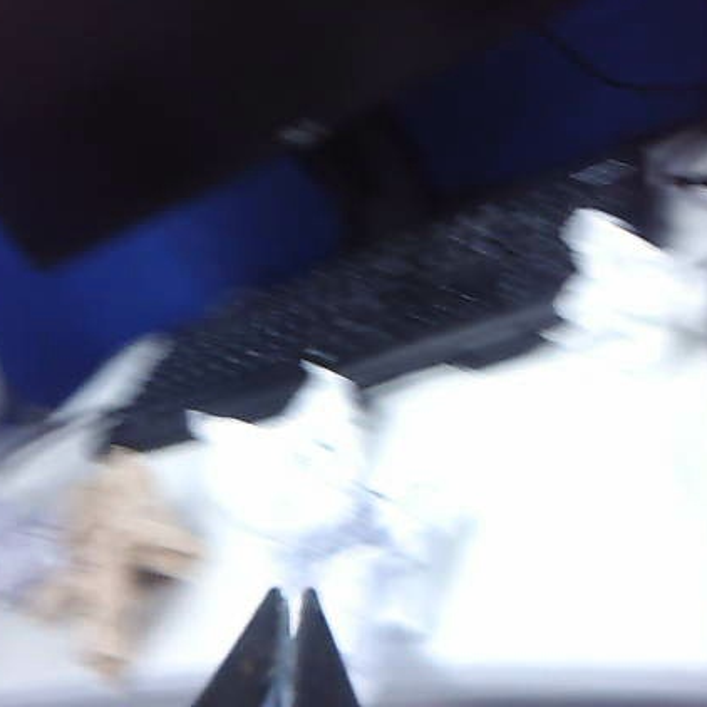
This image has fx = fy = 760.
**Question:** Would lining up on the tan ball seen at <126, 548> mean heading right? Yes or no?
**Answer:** No

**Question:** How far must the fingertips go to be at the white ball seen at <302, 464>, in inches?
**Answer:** 8.9 inches

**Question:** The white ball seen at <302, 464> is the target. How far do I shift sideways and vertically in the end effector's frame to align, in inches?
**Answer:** Left: 0.8 inches and down: 5.6 inches

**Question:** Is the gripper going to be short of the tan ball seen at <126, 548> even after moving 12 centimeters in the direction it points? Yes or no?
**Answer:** Yes

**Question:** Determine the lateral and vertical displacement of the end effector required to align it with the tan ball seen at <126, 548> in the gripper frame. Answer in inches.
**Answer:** Left: 4.3 inches and down: 8.5 inches

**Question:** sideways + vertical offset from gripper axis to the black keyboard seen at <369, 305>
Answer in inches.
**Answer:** Right: 0.3 inches and down: 7.4 inches

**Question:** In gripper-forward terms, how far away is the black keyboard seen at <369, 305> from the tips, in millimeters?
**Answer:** 372 millimeters

